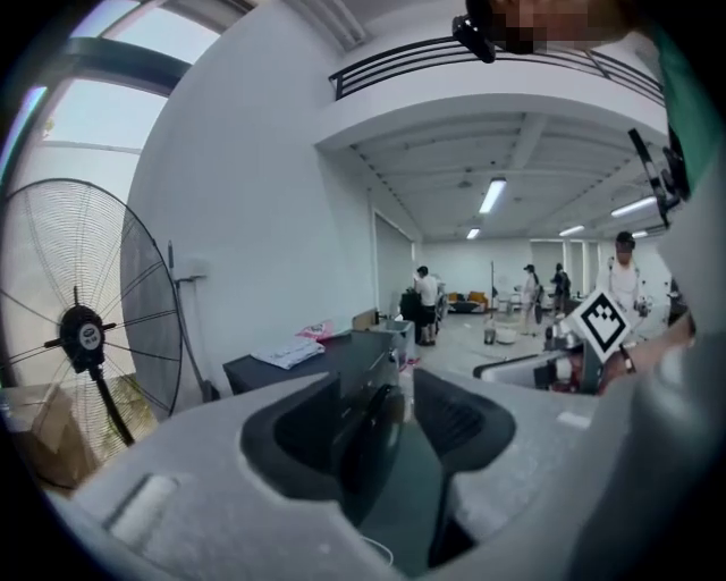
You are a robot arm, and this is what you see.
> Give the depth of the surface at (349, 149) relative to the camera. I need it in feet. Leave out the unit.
5.2
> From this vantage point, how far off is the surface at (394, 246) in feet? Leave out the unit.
12.0
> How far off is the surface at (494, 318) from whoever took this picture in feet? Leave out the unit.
13.1
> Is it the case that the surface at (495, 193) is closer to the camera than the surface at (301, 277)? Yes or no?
No.
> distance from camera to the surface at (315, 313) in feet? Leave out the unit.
4.3
